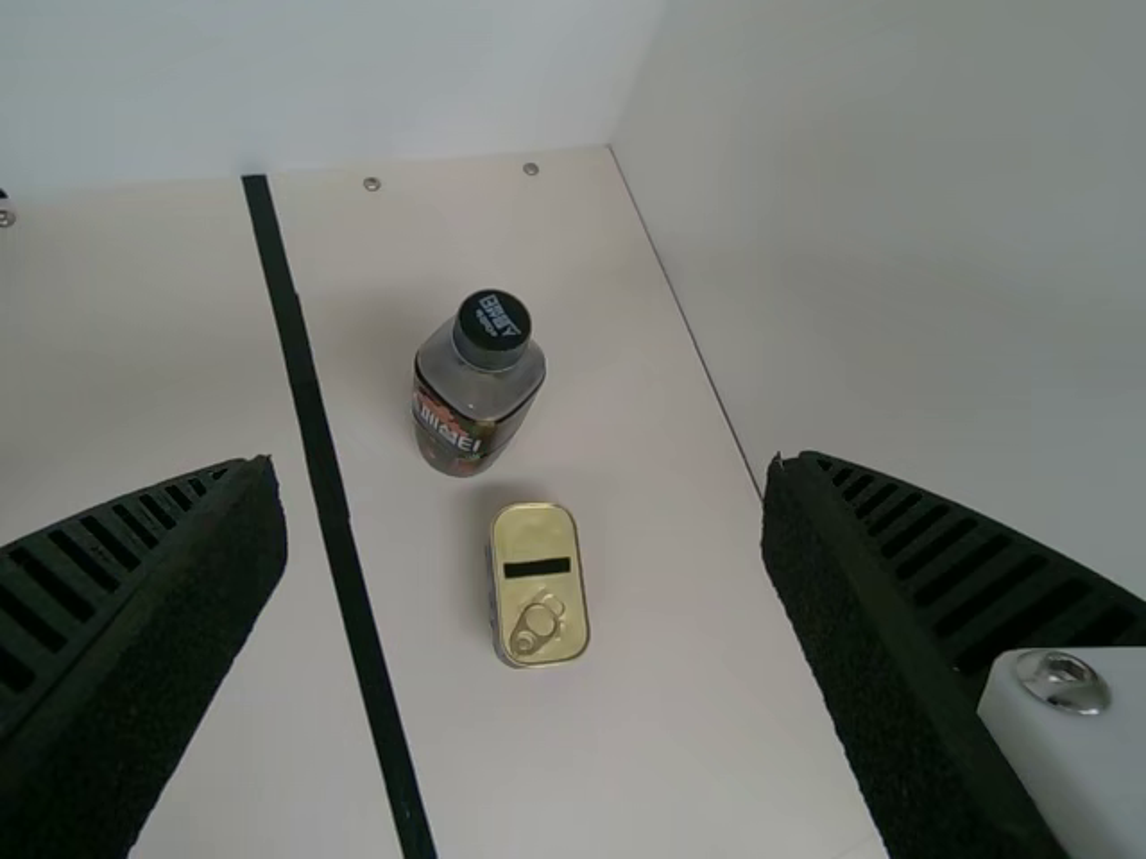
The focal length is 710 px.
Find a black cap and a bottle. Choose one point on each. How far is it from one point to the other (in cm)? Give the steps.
Black cap: pixel (491, 326), depth: about 36.5 cm
Bottle: pixel (478, 367), depth: about 37.2 cm
Gap across the image: about 2.2 cm
Depth gap = 37.2 - 36.5 = 0.7 cm
Distance = sqrt(gap across the image^2 + depth gap^2) = sqrt(2.2^2 + 0.7^2) = 2.3 cm
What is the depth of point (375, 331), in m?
0.528
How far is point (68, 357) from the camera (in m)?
0.465
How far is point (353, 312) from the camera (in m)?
0.531
